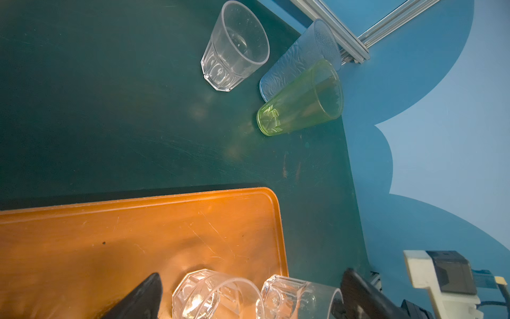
Q: The gripper tips — how far from the orange tray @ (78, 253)?
A: 188 millimeters
